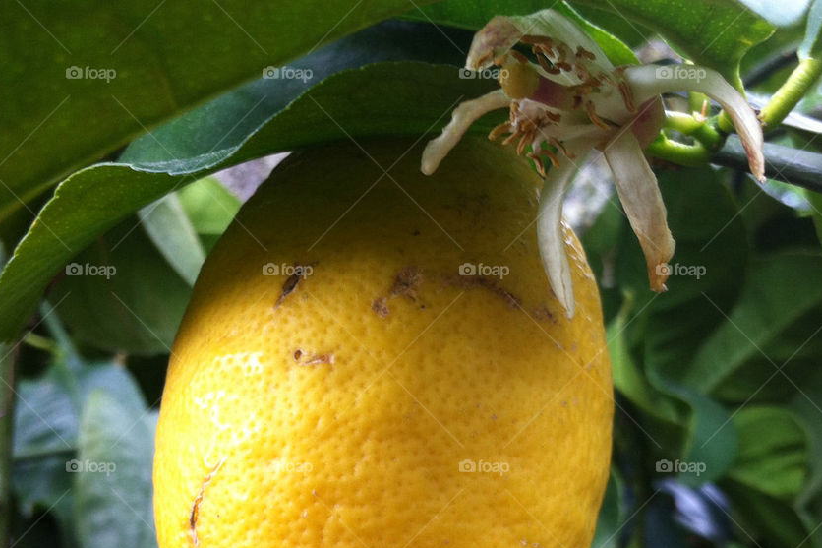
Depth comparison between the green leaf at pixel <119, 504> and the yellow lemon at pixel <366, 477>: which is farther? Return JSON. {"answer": "green leaf"}
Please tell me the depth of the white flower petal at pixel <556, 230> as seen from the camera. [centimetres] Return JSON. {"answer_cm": 16.4}
